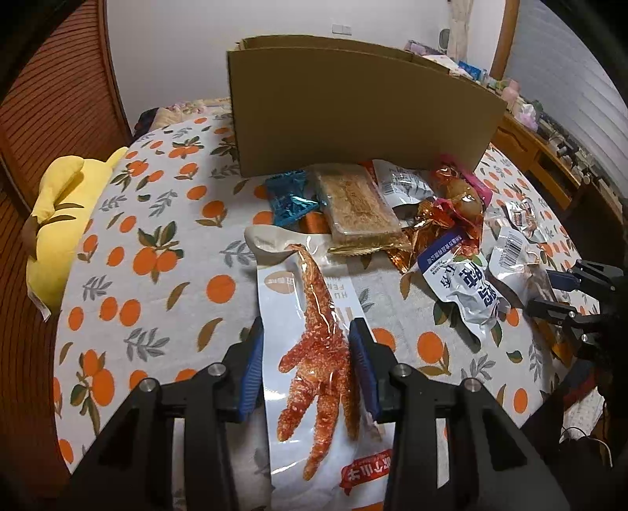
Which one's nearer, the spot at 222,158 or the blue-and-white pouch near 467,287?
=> The blue-and-white pouch near 467,287
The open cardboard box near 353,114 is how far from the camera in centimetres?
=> 17.7cm
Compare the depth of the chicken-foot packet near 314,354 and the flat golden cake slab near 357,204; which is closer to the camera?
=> The chicken-foot packet
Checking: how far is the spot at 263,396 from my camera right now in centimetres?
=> 11.1cm
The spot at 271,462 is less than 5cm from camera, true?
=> No
